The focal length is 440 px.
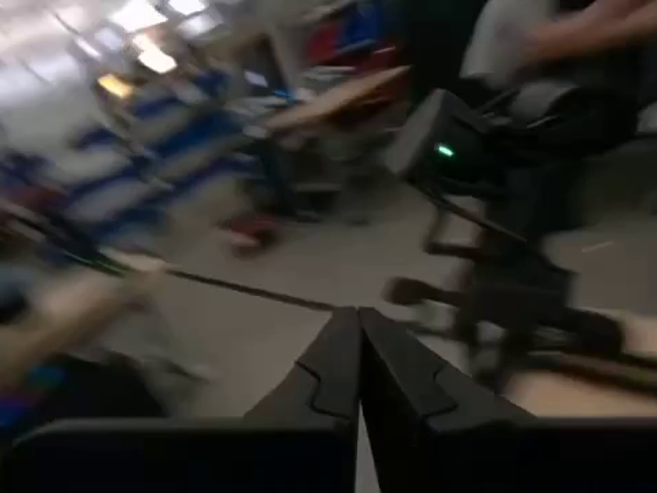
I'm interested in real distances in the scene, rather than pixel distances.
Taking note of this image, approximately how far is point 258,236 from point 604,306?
289.5 cm

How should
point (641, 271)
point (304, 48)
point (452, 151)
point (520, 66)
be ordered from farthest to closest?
point (304, 48)
point (520, 66)
point (641, 271)
point (452, 151)

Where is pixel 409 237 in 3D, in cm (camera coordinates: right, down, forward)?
(59.5, -6.5, 326.9)

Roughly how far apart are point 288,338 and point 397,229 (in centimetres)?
130.7

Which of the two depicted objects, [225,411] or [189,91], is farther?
[189,91]

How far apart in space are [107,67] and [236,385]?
3.670m

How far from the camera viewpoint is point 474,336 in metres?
0.364

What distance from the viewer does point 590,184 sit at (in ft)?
9.580

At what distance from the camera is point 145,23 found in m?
4.461

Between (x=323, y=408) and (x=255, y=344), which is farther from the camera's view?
(x=255, y=344)

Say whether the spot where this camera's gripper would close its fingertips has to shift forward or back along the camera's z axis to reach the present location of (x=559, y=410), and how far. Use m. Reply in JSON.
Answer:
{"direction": "forward", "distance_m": 0.606}

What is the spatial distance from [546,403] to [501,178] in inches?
21.57

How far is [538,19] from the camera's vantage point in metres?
2.291

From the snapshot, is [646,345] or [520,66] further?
[520,66]

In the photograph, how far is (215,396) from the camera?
2.402 m

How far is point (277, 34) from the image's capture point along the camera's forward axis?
4.740 m

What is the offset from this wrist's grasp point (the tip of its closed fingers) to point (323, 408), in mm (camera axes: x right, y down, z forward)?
(-9, 2, -50)

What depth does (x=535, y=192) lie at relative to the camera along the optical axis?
0.355m

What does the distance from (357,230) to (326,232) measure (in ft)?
1.080

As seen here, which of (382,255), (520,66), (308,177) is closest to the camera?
(520,66)

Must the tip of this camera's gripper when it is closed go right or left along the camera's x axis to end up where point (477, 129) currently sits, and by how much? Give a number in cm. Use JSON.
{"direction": "right", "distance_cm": 10.2}

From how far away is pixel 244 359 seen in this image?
2.628 metres

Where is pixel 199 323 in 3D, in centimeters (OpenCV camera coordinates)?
(-94.1, 56.2, 319.5)

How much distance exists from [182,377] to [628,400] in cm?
246.3

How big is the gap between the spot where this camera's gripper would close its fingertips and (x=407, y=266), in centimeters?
284.9

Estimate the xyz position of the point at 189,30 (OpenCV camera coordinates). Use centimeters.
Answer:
(-143.9, -222.8, 454.8)

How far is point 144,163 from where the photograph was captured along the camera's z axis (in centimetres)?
468.0
